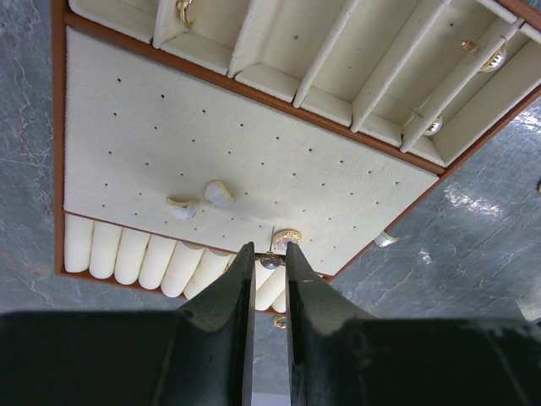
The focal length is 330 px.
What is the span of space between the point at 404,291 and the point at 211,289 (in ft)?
0.725

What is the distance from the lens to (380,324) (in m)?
0.033

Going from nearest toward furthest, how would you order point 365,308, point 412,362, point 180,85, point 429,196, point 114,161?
point 412,362
point 180,85
point 114,161
point 429,196
point 365,308

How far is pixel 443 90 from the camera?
0.124 meters

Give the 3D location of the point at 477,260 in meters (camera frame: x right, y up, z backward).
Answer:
(0.145, -0.040, -0.237)

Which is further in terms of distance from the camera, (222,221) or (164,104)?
(222,221)

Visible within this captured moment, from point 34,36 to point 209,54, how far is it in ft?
0.220

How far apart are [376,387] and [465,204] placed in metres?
0.193

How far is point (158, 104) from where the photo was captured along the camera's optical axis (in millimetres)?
116

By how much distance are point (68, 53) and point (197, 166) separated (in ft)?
0.187

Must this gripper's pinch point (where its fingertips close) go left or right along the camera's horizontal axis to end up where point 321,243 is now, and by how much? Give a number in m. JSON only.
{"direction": "right", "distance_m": 0.026}

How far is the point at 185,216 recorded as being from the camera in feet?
0.496

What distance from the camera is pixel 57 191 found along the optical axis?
0.145 m

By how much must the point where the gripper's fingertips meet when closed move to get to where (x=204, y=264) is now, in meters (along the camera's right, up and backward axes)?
(-0.039, -0.015, -0.041)

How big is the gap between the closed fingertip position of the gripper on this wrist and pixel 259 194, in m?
0.024

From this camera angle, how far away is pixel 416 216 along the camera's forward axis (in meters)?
0.199

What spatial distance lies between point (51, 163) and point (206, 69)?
0.106 metres

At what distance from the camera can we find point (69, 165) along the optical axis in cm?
13.6

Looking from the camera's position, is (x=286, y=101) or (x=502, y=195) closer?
(x=286, y=101)

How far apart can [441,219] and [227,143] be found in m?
0.144

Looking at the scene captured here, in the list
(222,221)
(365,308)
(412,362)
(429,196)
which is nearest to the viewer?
(412,362)

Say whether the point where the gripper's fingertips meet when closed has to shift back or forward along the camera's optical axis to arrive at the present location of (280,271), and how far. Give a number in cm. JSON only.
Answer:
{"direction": "forward", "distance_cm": 5.2}

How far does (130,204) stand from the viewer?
152mm

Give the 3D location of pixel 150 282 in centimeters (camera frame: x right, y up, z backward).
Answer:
(-7.7, -4.8, -20.4)

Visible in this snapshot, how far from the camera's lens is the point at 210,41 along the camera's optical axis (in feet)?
0.383

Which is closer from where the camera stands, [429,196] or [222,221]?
[222,221]

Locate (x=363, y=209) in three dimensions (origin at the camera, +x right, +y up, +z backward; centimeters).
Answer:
(4.2, -0.2, -15.8)
